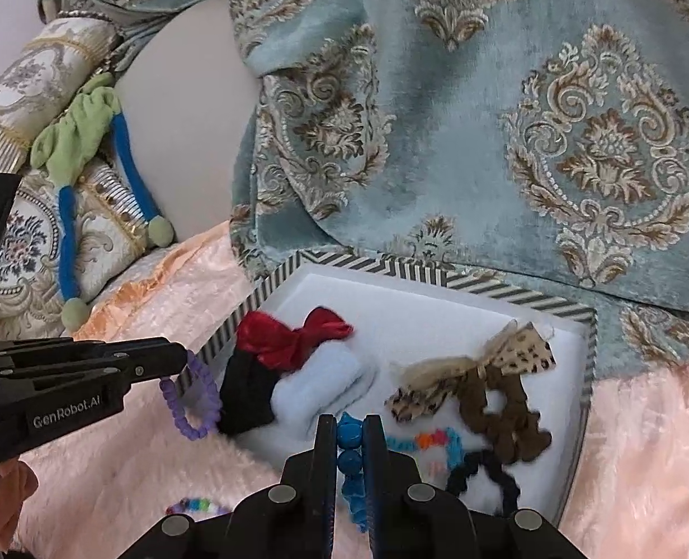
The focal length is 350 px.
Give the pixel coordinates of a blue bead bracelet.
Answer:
(351,465)

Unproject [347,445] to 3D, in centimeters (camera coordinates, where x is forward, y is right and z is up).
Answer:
(11.0, 0.1, -5.8)

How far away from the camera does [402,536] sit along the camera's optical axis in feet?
0.20

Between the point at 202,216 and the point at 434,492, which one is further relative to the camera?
the point at 202,216

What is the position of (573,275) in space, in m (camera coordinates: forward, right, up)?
(0.278, 0.217, 0.013)

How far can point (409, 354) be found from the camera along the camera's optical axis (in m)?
0.29

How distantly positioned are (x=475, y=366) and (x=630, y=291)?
18.9cm

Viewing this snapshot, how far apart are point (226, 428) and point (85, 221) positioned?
65.3 cm

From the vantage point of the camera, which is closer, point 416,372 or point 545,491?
point 545,491

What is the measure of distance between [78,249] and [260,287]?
21.00 inches

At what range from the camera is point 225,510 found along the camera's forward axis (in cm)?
20.4

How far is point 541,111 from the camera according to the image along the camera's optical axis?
261 mm

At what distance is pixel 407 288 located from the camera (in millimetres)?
353

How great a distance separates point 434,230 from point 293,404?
0.23 m

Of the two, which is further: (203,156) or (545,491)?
(203,156)

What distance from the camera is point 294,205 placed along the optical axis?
17.27 inches

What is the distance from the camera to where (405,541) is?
0.192ft

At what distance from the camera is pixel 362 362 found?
26.3 cm
